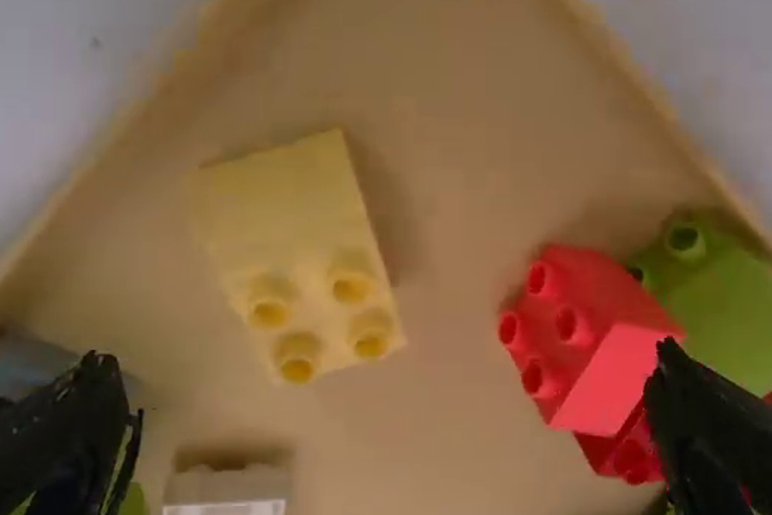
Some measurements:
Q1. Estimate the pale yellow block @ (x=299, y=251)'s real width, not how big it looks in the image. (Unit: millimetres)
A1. About 31 mm, judging by the image.

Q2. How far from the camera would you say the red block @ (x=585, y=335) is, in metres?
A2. I'd estimate 0.125 m.

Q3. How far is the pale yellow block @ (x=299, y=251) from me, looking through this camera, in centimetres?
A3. It's 11.5 cm away.

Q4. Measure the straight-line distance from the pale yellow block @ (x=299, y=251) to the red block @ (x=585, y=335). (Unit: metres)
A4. The distance is about 0.064 m.

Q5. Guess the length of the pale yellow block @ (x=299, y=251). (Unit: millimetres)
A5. That's around 50 mm.

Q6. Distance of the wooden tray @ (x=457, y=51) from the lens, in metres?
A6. Depth: 0.121 m.

